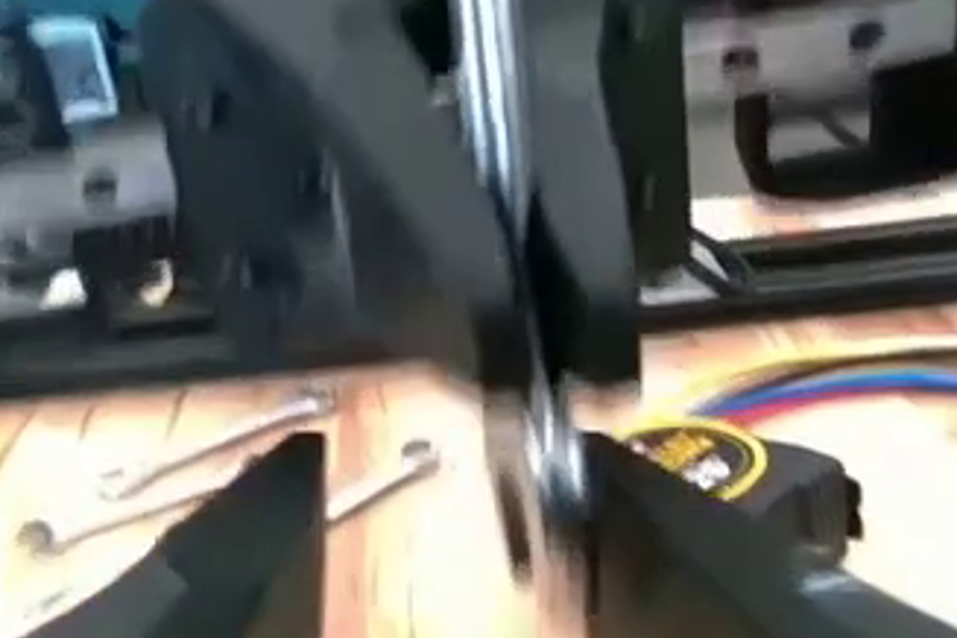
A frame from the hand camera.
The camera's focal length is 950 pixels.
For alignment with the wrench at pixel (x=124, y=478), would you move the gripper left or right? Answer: Left
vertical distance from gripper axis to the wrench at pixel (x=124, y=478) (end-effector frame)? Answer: 184 millimetres down
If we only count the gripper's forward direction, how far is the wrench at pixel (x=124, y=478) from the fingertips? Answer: 300 millimetres
